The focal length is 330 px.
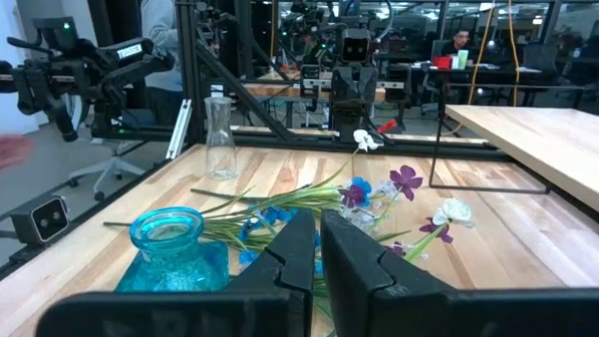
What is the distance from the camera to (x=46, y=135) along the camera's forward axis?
342.6 centimetres

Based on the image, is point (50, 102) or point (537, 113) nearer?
point (537, 113)

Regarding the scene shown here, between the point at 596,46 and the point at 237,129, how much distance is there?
4.528 meters

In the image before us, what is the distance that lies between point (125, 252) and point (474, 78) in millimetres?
3605

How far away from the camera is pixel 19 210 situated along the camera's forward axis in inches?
14.28

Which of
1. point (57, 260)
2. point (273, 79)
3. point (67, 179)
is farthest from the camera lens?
point (67, 179)

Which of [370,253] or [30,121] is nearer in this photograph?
[370,253]

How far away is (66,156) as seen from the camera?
2.830 meters

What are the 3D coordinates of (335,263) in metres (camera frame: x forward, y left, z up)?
(0.083, -0.009, -0.024)

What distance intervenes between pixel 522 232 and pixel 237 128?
625 millimetres

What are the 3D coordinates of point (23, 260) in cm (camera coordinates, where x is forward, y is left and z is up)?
(35.9, 31.2, -10.4)

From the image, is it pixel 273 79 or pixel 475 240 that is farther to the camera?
pixel 273 79

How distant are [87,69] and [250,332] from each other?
0.845m

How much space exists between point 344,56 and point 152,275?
1.551 ft

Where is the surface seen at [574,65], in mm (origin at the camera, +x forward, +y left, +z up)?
(3675, -3062, 1145)

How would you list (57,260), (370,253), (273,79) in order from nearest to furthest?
(370,253) → (57,260) → (273,79)

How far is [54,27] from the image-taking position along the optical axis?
24.77 inches

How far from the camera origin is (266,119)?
29.27 inches

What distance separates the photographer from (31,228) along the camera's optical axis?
36.4 centimetres

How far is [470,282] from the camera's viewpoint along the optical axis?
0.355 m

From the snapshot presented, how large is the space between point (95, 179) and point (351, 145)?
2.365 m

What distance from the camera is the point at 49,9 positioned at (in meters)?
3.221

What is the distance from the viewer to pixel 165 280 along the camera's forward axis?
0.196 metres
